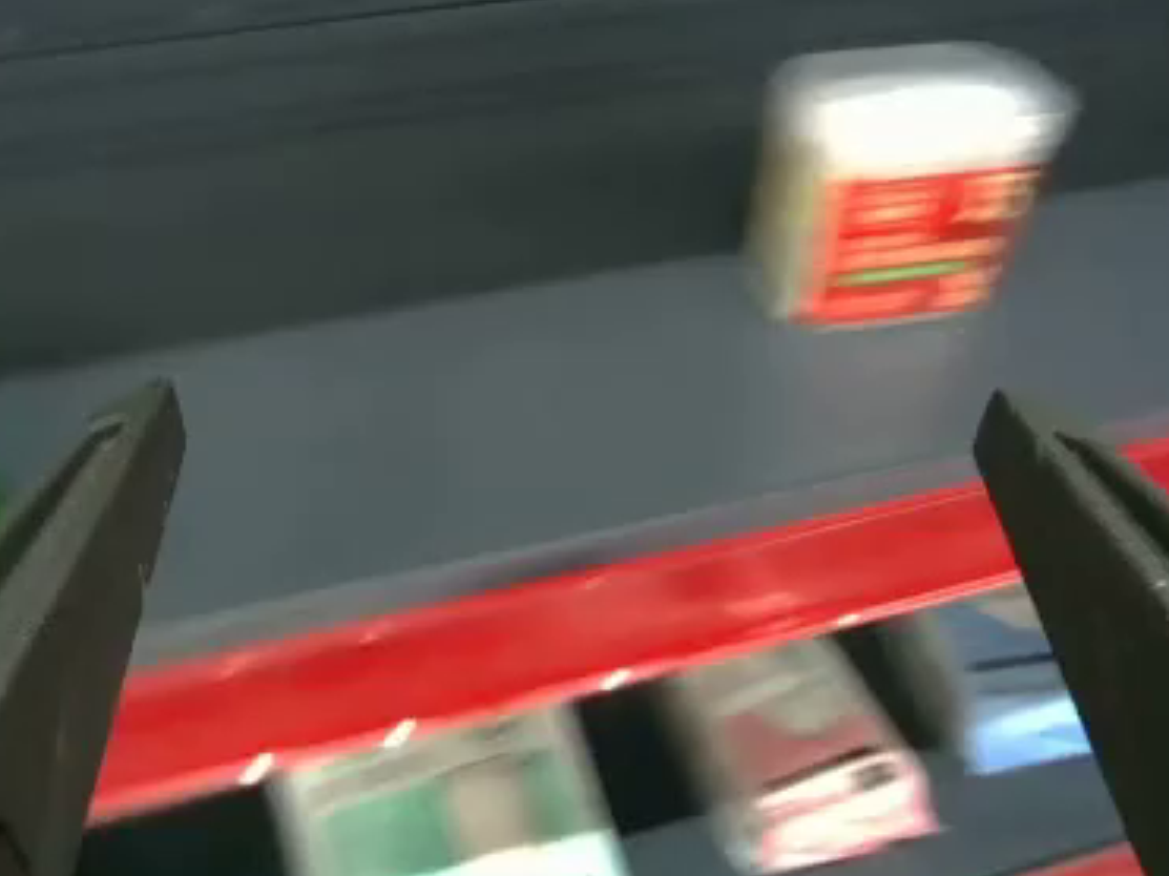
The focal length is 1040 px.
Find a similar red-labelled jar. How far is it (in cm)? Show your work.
Position in the image: (912, 137)
Edge pixels: (912, 48), (912, 316)
Size in the image = 316 - 48 = 268 px
True size ≈ 9.5 cm
Distance from the camera = focal length × true size / size in the image = 1040 × 9.5 / 268 = 36.9 cm
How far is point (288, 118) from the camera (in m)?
0.533
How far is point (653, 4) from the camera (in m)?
0.537
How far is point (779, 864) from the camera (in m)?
0.666
